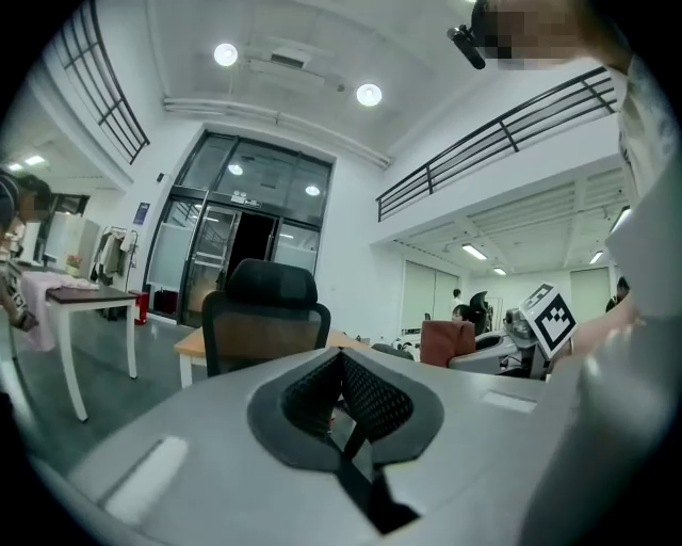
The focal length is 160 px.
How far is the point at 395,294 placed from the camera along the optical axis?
12.720ft

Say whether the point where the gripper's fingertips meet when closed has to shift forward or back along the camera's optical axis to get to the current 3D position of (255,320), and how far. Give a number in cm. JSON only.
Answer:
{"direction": "forward", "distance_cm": 43.1}

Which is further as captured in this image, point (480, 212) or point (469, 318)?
point (480, 212)

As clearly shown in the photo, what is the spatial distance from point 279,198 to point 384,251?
2.71 m

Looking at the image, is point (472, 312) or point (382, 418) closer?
point (382, 418)

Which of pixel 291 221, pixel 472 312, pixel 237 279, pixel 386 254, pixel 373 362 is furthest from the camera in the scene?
pixel 386 254

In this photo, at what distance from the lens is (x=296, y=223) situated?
3350 millimetres

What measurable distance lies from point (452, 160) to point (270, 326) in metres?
3.38

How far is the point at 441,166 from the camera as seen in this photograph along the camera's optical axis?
2320 mm

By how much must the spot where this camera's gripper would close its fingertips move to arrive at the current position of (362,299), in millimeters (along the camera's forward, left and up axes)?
(3373, -453, -568)

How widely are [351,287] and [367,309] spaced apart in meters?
0.64

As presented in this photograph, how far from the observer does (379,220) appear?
3.79m

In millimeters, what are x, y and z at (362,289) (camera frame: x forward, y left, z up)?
(3502, -461, -411)

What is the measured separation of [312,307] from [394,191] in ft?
12.07

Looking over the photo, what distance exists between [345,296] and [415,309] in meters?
2.15

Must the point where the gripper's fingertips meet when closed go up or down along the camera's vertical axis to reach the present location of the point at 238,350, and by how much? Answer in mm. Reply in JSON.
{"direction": "down", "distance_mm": 225}

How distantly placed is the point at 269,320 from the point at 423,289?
463.5 centimetres

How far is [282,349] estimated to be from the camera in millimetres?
559

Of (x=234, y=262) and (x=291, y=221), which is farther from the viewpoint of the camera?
(x=291, y=221)

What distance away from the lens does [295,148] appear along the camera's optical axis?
338.5 centimetres

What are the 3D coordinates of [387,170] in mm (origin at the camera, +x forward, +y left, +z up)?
(3887, -1237, 2742)

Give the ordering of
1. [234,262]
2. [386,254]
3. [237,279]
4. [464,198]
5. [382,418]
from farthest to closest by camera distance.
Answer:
[386,254] > [234,262] > [464,198] > [237,279] > [382,418]

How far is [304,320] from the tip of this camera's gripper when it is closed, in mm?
573

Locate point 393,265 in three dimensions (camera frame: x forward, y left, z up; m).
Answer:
(3.941, -1.304, 0.147)

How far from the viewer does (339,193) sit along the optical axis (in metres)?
3.53

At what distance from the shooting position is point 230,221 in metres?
2.79

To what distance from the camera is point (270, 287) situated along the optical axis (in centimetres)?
58.8
